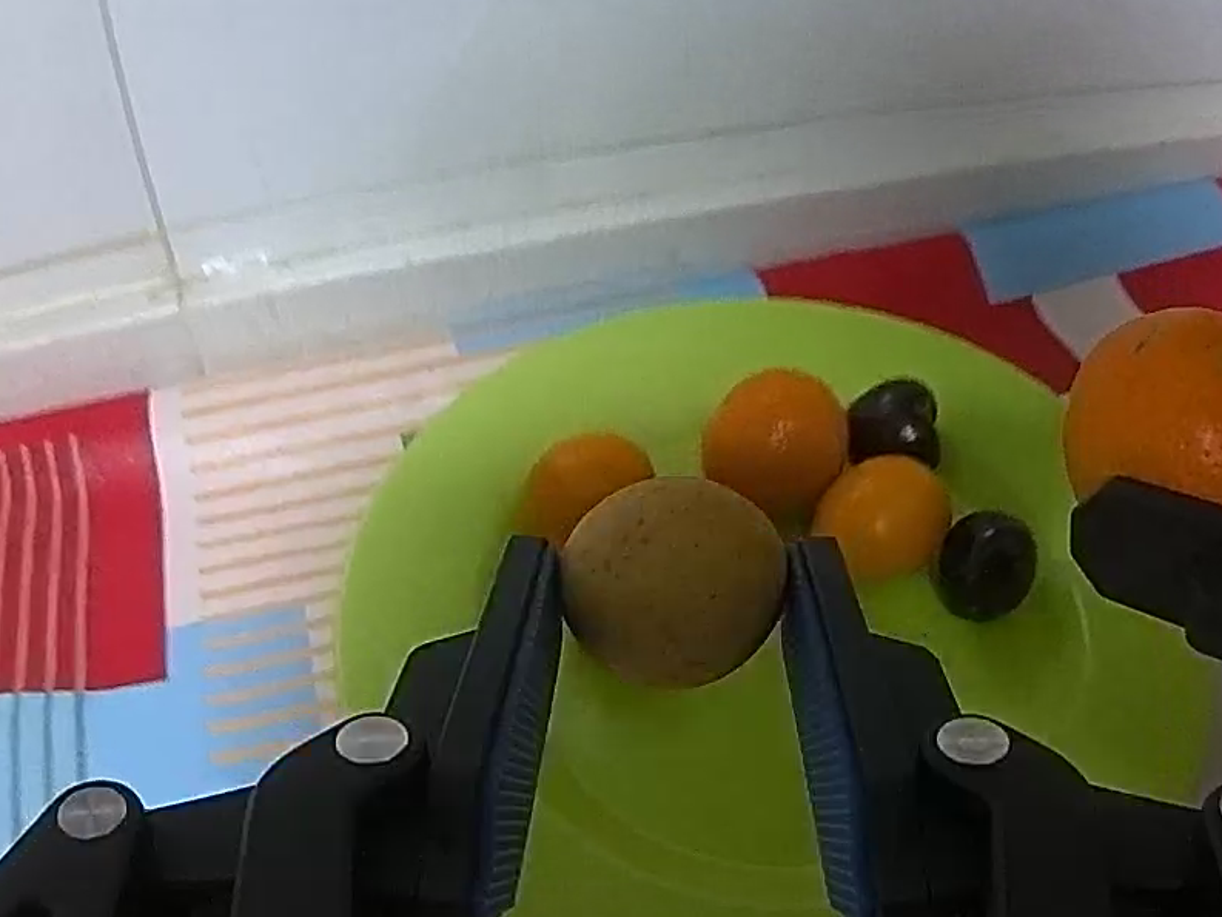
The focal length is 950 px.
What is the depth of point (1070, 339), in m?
0.326
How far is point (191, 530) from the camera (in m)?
0.242
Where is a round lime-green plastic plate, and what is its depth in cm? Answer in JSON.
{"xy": [668, 886], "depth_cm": 17.0}
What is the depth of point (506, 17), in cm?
25.9
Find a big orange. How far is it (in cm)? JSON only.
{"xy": [1182, 399], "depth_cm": 11.3}
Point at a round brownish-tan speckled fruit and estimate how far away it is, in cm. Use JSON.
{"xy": [677, 567], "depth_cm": 10.4}
